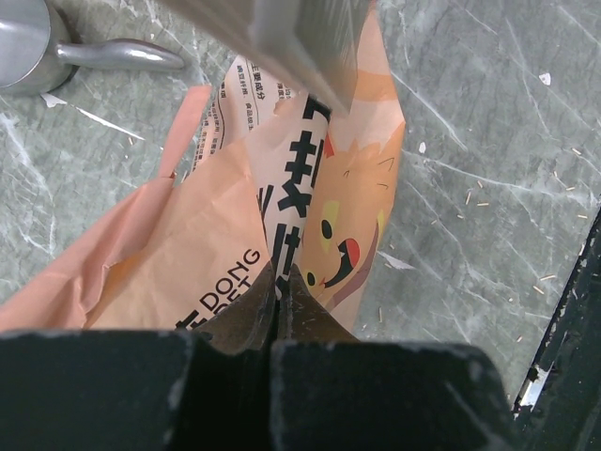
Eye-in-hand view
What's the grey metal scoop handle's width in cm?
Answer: 1.9 centimeters
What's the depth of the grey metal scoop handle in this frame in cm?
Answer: 24.5 centimeters
